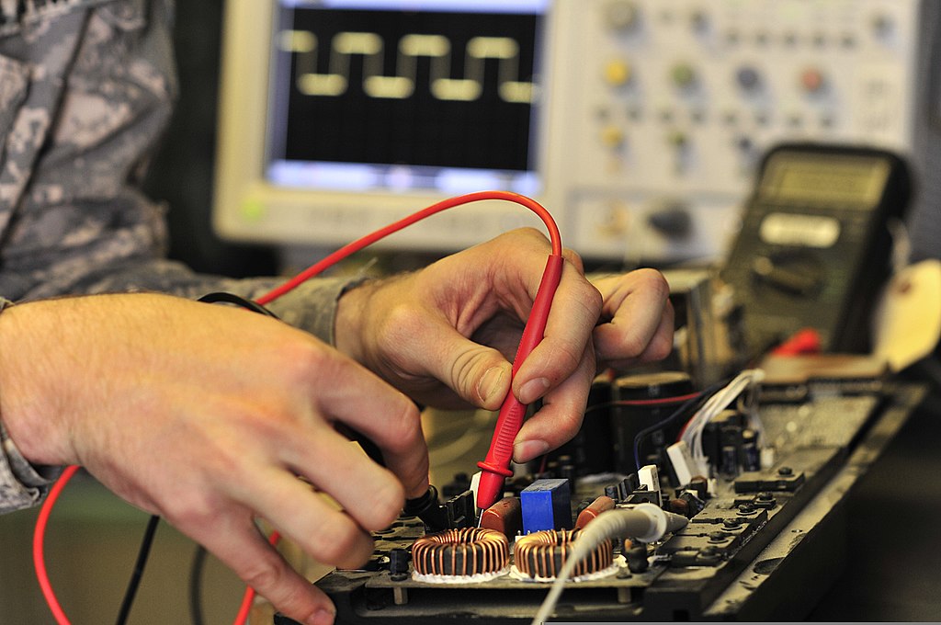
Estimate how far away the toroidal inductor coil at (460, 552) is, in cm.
74.4
